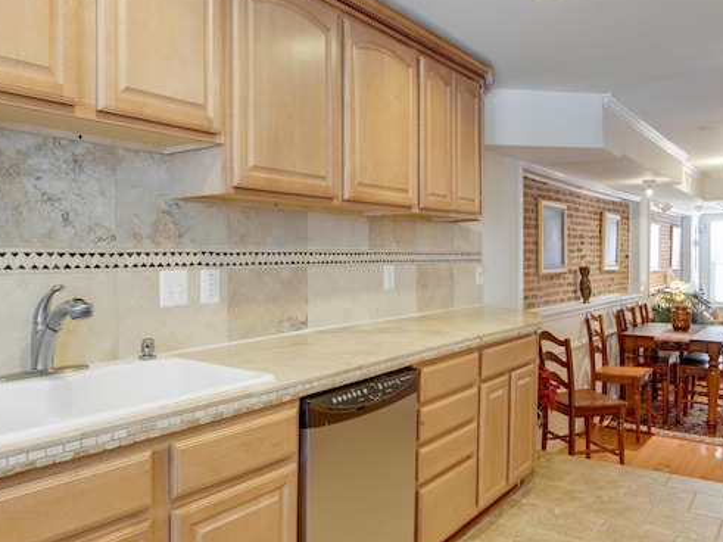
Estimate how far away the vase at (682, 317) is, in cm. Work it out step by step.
Opposite edges: (681, 302), (681, 331)
Real span ≈ 28.9 cm
Span in pixels = 331 − 302 = 29 px
Focal length ≈ 610 px
Depth = focal length × real span ÷ span in pixels = 610 × 28.9 ÷ 29 = 607.9 cm
